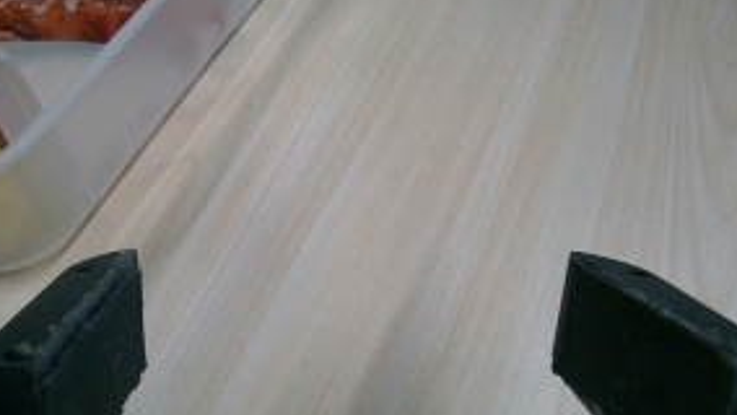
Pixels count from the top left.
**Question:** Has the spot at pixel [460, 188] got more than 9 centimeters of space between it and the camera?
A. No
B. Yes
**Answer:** B

